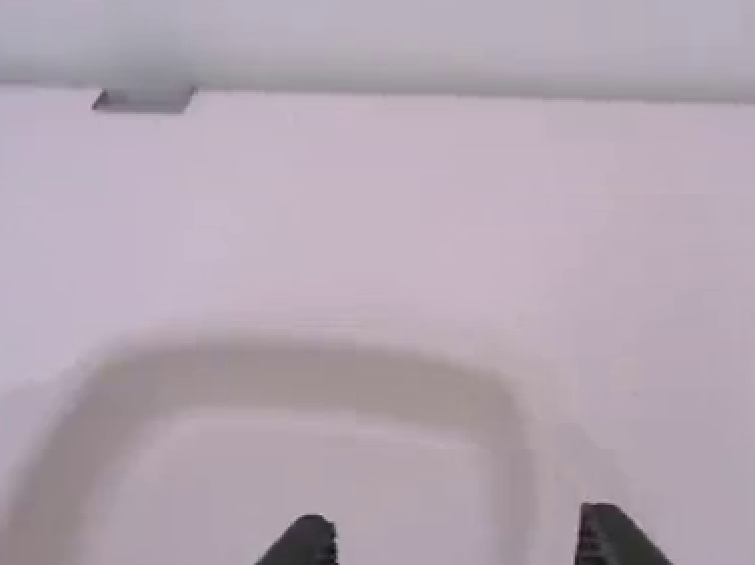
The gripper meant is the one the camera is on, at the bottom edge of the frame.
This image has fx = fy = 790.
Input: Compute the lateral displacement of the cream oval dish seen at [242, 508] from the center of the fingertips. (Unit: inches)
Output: Looks like 3.3in left.
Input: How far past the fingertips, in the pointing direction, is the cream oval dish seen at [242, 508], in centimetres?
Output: Approx. 16.4cm.
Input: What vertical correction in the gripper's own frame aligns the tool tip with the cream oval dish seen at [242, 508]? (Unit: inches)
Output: It's 5.8in down.
